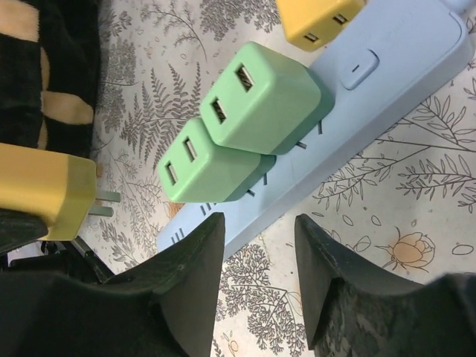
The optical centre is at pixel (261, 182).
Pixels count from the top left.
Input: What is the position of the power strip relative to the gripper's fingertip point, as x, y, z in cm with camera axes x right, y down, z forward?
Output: 6.1, -7.8, -2.2
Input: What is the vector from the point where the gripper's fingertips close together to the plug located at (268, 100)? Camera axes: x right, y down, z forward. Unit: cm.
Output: 0.3, -4.9, -2.6
